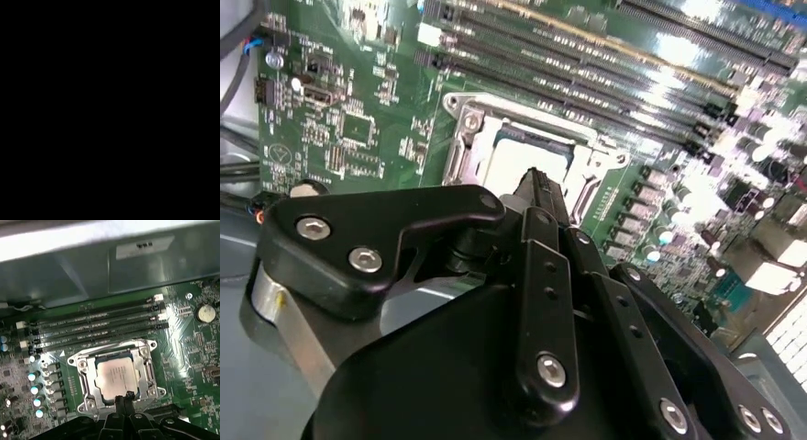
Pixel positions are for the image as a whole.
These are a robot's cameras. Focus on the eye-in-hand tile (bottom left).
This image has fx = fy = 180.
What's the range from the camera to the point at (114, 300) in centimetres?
20.8 cm
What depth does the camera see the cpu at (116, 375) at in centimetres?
20.1 cm
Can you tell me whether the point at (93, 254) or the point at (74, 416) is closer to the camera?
The point at (93, 254)
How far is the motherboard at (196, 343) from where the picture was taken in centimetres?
21.0 cm
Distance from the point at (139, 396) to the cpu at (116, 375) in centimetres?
3.7 cm
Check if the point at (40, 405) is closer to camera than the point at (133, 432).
No
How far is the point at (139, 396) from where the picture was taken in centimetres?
20.2 cm
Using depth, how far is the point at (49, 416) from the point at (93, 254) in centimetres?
18.9 cm
